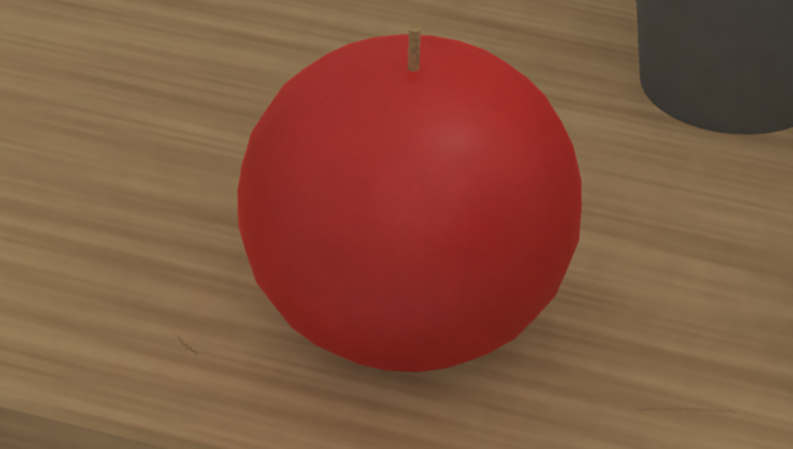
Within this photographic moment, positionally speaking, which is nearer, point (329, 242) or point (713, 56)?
point (329, 242)

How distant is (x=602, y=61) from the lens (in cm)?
71.1

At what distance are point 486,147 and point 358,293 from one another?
0.041 metres

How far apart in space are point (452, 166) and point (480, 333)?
0.131ft

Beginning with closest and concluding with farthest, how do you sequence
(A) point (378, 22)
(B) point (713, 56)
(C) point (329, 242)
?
(C) point (329, 242) → (B) point (713, 56) → (A) point (378, 22)

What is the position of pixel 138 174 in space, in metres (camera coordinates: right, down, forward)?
(-0.065, -0.013, 0.664)

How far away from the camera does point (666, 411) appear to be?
0.594 meters

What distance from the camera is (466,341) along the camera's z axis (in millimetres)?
575

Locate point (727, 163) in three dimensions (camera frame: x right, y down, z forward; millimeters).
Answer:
(84, -16, 674)

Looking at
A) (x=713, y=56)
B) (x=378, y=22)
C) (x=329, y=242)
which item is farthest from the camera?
(x=378, y=22)

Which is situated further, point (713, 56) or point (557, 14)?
point (557, 14)

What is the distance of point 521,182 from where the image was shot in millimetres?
566

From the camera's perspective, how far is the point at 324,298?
56.9 cm

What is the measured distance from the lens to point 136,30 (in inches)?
28.32

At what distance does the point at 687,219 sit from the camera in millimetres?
654

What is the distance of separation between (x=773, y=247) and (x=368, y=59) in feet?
0.410

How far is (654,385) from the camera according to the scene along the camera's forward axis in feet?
1.972

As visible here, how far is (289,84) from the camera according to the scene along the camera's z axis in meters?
0.588

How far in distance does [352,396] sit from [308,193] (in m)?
0.056

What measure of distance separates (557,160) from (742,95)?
0.373ft

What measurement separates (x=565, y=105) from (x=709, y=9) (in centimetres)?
5.3

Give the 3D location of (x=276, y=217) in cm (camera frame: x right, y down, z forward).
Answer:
(-2.6, -0.2, 57.0)

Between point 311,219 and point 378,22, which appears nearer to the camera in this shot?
point 311,219
